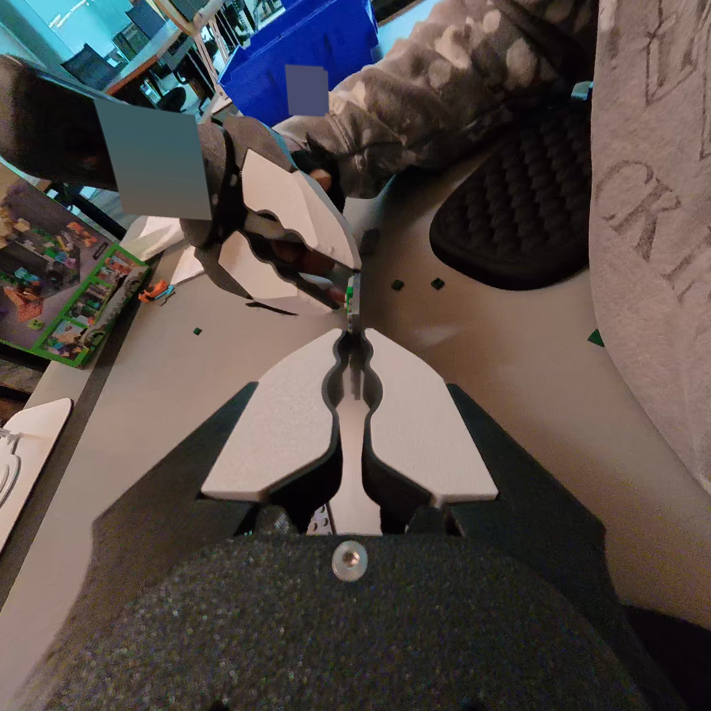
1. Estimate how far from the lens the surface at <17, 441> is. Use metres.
0.406 m
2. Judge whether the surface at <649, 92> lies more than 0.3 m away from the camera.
No
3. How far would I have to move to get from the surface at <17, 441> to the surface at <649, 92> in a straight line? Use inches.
27.4 in
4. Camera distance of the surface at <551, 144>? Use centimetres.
24.0 cm
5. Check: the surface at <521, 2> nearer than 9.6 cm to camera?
No
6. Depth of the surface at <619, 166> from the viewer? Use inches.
6.3 in
